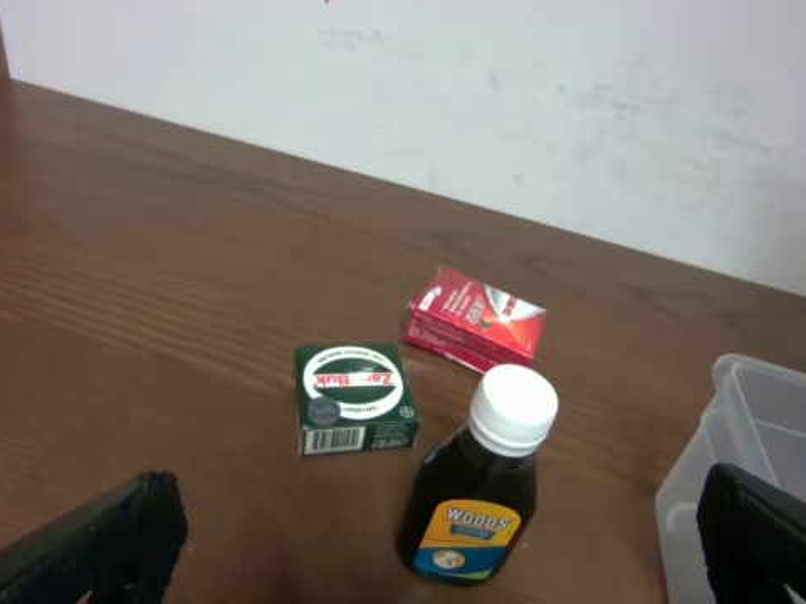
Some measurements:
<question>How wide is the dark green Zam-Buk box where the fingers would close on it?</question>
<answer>6.1 cm.</answer>
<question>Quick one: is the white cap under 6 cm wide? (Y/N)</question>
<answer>Y.</answer>
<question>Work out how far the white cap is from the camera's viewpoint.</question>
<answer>19.5 cm.</answer>
